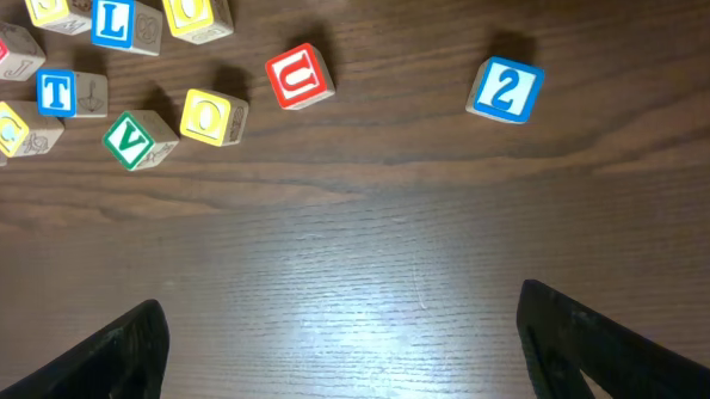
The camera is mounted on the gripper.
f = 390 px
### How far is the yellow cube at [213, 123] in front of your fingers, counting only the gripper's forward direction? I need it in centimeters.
16.2 centimeters

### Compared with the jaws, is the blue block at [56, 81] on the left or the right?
left

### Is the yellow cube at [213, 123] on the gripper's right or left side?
left

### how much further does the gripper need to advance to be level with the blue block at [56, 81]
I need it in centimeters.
18.9 centimeters

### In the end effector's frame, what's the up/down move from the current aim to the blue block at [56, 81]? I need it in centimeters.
2.5 centimeters up

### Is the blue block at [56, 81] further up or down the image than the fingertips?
up

